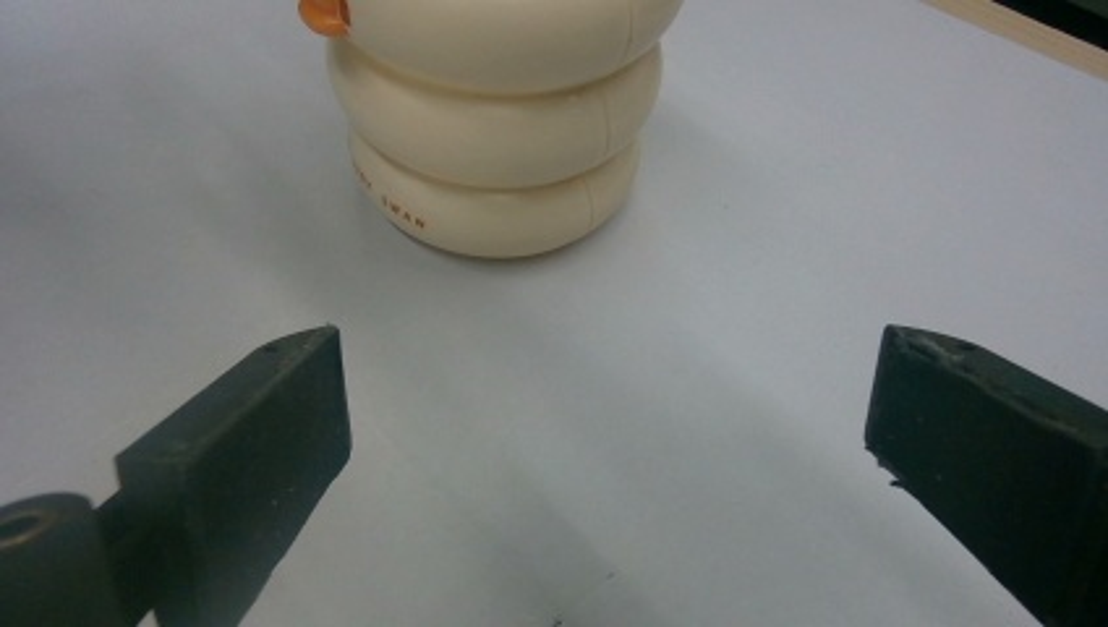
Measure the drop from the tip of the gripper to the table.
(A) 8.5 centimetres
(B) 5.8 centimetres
(B) 5.8 centimetres

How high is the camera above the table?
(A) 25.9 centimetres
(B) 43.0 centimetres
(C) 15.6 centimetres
(C) 15.6 centimetres

